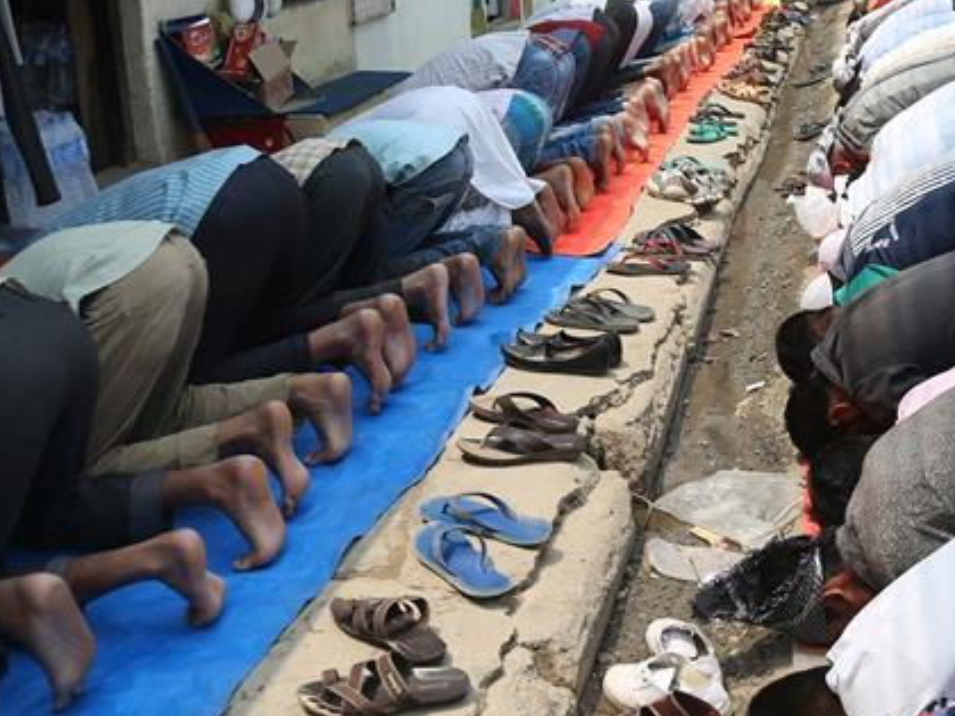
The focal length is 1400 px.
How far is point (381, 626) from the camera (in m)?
3.35
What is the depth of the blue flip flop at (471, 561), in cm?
372.3
